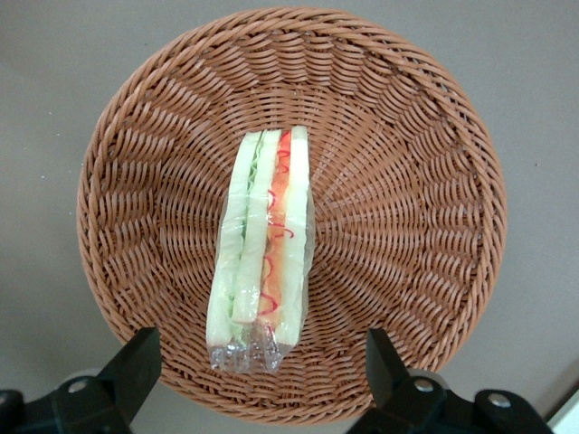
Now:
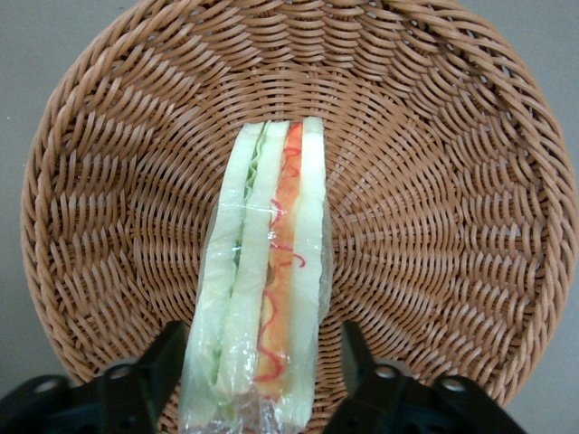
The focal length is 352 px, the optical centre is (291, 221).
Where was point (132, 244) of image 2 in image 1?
[159, 232]
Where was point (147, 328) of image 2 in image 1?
[172, 300]
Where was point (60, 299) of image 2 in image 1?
[106, 275]
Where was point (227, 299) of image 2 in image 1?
[237, 260]
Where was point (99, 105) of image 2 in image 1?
[134, 123]
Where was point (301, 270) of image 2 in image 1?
[291, 240]
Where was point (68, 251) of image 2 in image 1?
[111, 237]
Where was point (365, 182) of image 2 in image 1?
[344, 175]
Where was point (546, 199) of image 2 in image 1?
[480, 184]
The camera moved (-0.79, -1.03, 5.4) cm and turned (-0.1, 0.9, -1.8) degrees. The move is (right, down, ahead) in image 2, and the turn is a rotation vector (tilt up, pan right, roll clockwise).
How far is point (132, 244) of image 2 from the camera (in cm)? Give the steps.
Match in image 1: (159, 232)
Lens distortion: small
Without the rotation = (159, 232) rotated by (0.1, -0.9, 1.8) degrees = (152, 227)
Disparity in x = 152 − 132 = 20 px
Pixels from centre = 152 − 291 = -139 px
Depth = (focal length × move right − pixels from centre × move ahead) ÷ disparity = (352 × (-0.79) − (-139) × 5.4) ÷ 20 = (-278.08 − (-750.6)) ÷ 20 = 472.52 ÷ 20 = 23.6 cm
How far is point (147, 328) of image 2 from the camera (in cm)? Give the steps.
Match in image 1: (172, 300)
Lens distortion: small
Without the rotation = (172, 300) rotated by (0.1, -0.9, 1.8) degrees = (163, 296)
Disparity in y = 296 − 328 = -32 px
Pixels from centre = 296 − 221 = 75 px
Depth = (focal length × move down − pixels from centre × move ahead) ÷ disparity = (352 × (-1.03) − 75 × 5.4) ÷ (-32) = (-362.56 − 405) ÷ (-32) = -767.56 ÷ (-32) = 24.0 cm
